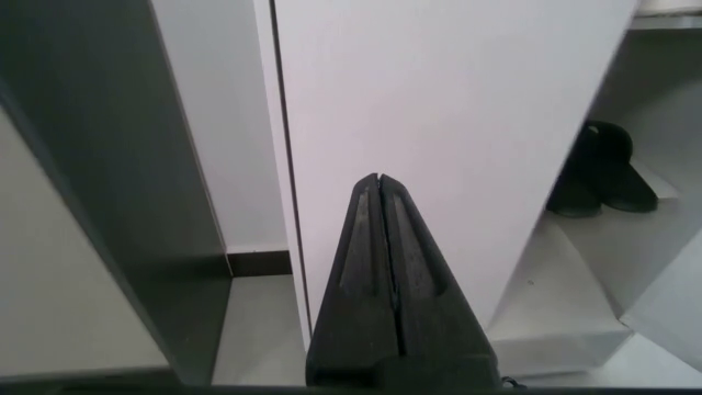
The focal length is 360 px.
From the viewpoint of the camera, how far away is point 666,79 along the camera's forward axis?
0.441 meters

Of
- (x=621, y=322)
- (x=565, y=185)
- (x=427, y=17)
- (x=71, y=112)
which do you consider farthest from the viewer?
(x=621, y=322)

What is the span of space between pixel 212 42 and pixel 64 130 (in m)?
0.239

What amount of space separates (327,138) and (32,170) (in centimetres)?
21.3

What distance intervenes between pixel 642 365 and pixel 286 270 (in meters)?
0.634

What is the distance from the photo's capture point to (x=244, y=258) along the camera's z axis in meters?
0.703

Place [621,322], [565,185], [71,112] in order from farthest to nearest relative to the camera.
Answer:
1. [621,322]
2. [565,185]
3. [71,112]

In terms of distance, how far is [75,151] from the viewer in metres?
0.288

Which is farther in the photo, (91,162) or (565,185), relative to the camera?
(565,185)

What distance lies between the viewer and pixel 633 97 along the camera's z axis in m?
0.488

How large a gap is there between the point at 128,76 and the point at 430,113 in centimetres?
30.9

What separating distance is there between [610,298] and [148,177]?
650 millimetres

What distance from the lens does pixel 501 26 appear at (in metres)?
0.230

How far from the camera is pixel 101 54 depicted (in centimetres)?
32.4

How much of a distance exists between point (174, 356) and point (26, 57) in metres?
0.362

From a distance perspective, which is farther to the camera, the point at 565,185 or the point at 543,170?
the point at 565,185

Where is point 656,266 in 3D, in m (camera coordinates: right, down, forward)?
(0.390, 0.081, 0.459)

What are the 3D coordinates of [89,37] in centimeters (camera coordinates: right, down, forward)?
(-22.1, -14.0, 30.9)

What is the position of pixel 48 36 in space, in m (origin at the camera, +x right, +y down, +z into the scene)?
(-0.218, -0.120, 0.264)

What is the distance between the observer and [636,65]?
0.483 m

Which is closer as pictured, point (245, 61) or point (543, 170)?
point (543, 170)

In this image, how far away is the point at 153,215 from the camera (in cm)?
41.2

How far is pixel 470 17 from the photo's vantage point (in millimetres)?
224
